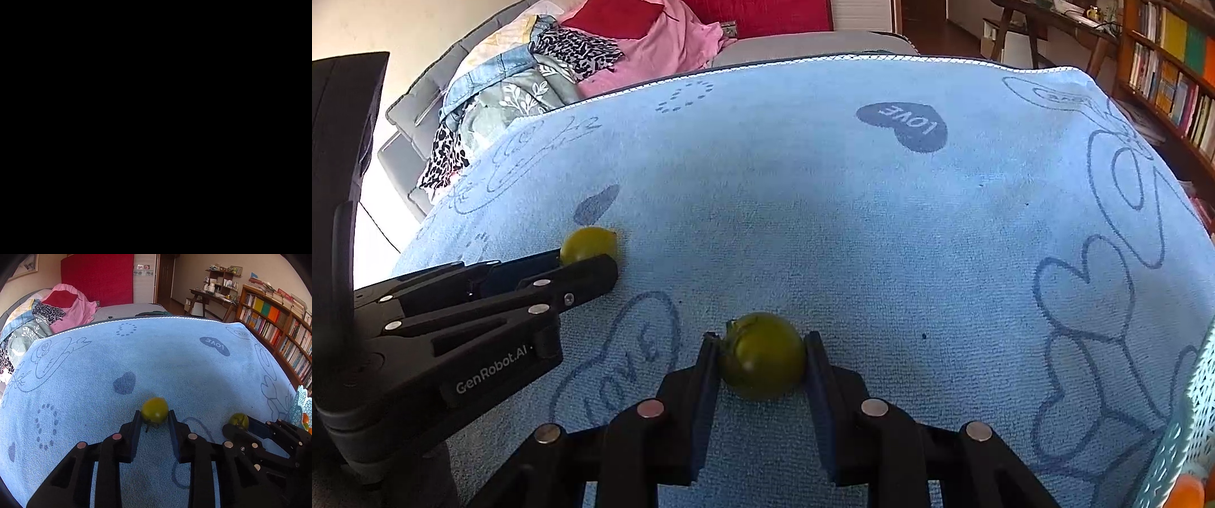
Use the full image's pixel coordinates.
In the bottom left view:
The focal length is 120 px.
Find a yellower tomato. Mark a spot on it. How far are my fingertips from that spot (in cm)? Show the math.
Where the fingertips would meet: at (154, 414), depth: about 13.1 cm
Yellower tomato: at (154, 412), depth: about 11.2 cm
Ahead = object depth - fingertip depth = 11.2 - 13.1 = -1.9 cm
Right of the fingertips: about 0.0 cm
Down from the fingertips: about -0.7 cm
Distance = sqrt(ahead^2 + right^2 + down^2) = sqrt((-1.9)^2 + 0.0^2 + (-0.7)^2) = 2.0 cm
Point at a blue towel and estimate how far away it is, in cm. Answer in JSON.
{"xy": [175, 363], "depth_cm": 19.3}
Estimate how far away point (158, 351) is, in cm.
20.9
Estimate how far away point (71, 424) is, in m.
0.112
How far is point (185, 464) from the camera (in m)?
0.102
